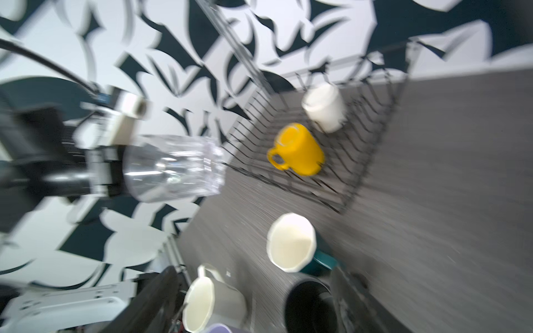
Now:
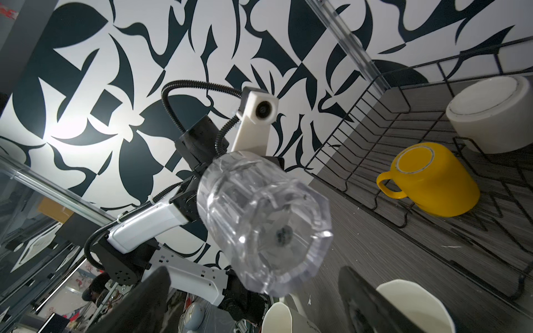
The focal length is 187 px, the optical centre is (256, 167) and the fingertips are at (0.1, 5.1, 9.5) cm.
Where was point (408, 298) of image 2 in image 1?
[292, 231]
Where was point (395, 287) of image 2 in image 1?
[283, 222]
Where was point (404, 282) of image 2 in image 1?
[290, 215]
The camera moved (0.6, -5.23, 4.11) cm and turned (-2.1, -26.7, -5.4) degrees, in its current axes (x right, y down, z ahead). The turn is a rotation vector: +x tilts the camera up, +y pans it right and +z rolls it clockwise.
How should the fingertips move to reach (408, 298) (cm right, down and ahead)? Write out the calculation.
Match in image 1: (292, 231)
Lens distortion: small
Without the rotation = (292, 231) rotated by (2.1, 26.7, 5.4) degrees = (390, 245)
Shift in y = 245 - 298 = -53 px
Pixels from centre = 245 - 167 = 78 px
Depth = (focal length * move down - pixels from centre * move ahead) / shift = (187 * (-5.23) - 78 * 4.11) / (-53) = (-978.01 - 320.58) / (-53) = -1298.59 / (-53) = 24.5 cm
Right of the camera ≈ 20.0 cm
Down from the camera ≈ 16.1 cm
Offset = (right, down, depth) - fingertips = (20.0, 16.1, 24.5) - (0.1, 5.1, 9.5) = (19.9, 11.0, 15.0) cm
Between the fingers? no
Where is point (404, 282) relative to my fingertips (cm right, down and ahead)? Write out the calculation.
Match in image 1: (290, 215)
Lens distortion: small
Without the rotation = (290, 215) rotated by (2.1, 26.7, 5.4) degrees = (390, 226)
Shift in y = 226 - 282 = -56 px
Pixels from centre = 226 - 167 = 59 px
Depth = (focal length * move down - pixels from centre * move ahead) / shift = (187 * (-5.23) - 59 * 4.11) / (-56) = (-978.01 - 242.49) / (-56) = -1220.5 / (-56) = 21.8 cm
Right of the camera ≈ 17.4 cm
Down from the camera ≈ 12.5 cm
Offset = (right, down, depth) - fingertips = (17.4, 12.5, 21.8) - (0.1, 5.1, 9.5) = (17.3, 7.4, 12.3) cm
Between the fingers? no
